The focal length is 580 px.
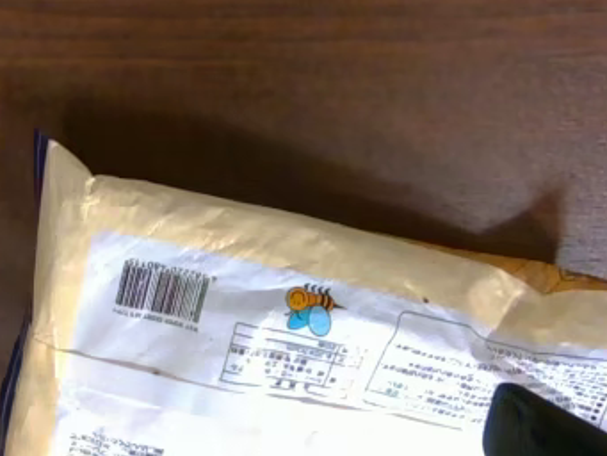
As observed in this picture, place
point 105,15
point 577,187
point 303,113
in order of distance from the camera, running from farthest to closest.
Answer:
point 577,187
point 303,113
point 105,15

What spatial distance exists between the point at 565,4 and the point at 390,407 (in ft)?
0.45

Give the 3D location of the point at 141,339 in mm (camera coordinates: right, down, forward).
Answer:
(-48, 33, 166)

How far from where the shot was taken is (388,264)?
17.6 centimetres

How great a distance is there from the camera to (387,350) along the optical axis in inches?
7.11

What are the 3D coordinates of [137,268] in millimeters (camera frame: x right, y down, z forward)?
(-47, 11, 158)

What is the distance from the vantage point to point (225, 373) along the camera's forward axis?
17.4 centimetres

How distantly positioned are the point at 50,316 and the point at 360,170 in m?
0.11

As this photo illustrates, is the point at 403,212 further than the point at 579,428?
Yes

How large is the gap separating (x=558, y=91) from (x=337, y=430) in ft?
0.43

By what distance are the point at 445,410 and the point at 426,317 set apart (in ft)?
0.11

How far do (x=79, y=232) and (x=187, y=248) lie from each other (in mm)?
30

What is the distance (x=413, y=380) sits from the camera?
0.612 feet

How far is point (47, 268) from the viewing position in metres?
0.16

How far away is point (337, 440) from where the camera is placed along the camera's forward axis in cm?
18.9

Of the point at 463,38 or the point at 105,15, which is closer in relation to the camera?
the point at 105,15

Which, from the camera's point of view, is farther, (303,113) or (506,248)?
(506,248)

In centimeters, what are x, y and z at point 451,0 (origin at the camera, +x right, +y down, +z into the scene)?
(4.5, -7.0, 18.6)

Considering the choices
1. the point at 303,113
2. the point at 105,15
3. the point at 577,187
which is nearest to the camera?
the point at 105,15

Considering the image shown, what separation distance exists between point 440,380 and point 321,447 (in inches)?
1.69

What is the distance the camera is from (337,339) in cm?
17.6

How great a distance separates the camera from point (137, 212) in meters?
0.15

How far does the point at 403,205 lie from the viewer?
20.6cm
